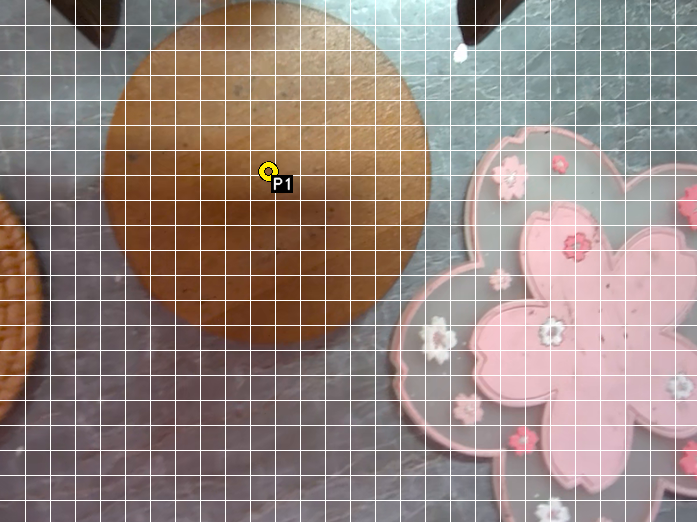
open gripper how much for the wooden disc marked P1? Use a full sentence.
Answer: The wooden disc marked P1 is roughly 4 inches across.
